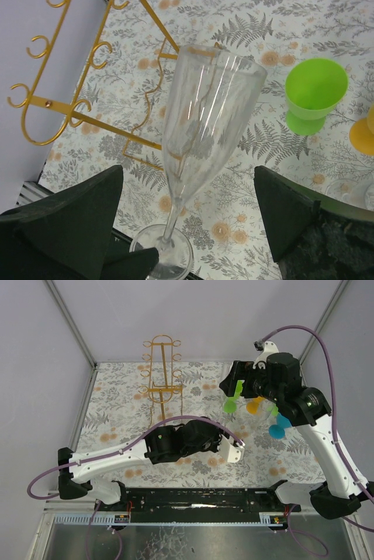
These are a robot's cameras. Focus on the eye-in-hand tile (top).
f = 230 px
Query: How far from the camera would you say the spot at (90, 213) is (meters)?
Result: Approx. 0.101 m
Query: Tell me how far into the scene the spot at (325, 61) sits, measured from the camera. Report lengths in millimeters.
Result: Approx. 336 mm
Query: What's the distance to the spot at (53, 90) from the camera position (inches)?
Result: Approx. 30.4 in
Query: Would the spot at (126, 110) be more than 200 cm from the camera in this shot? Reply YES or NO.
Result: NO
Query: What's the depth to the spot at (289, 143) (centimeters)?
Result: Approx. 48.3 cm
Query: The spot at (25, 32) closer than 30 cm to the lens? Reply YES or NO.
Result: NO
